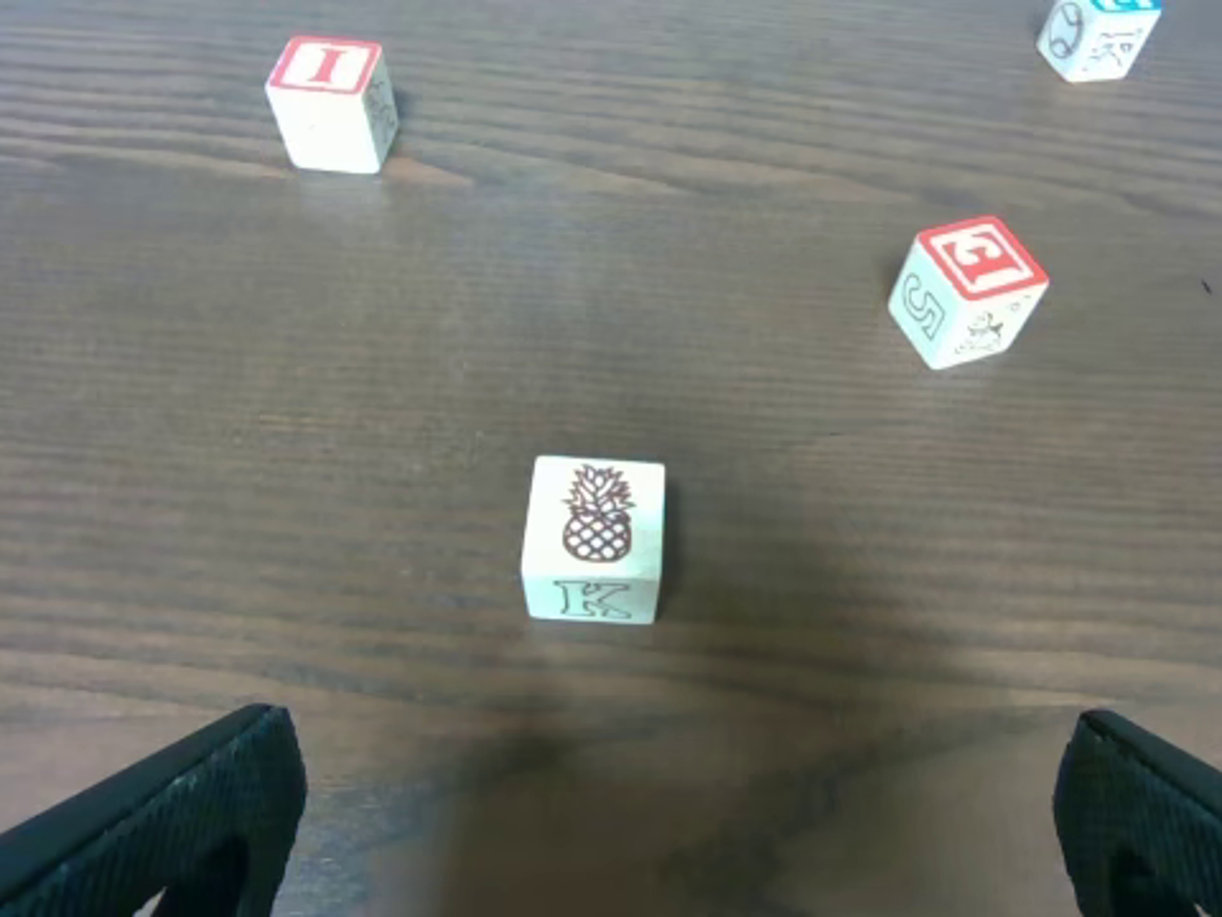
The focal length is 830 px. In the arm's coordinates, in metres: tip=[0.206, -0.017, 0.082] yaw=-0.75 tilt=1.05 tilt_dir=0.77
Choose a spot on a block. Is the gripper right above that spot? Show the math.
Block: at (591, 556)
Spot straight below the gripper: (629, 869)
Offset right in the picture ~ -0.011 m
Offset up in the picture ~ 0.058 m
Picture right, in the arm's axes = (cos(yaw), sin(yaw)) = (cos(-0.75), sin(-0.75)) = (0.732, -0.682)
Picture up, in the arm's axes = (-sin(yaw), cos(yaw)) = (0.682, 0.732)
Move = offset right * picture right + offset up * picture up = -0.011 * (0.732, -0.682) + 0.058 * (0.682, 0.732) = (0.032, 0.050) m
Target = tip + move = (0.206, -0.017) + (0.032, 0.050) = (0.238, 0.033) m
Length of the move = sqrt(0.032**2 + 0.050**2) = 0.059 m
Lined up (within 0.02 m)? 0.059 >= 0.02, so no
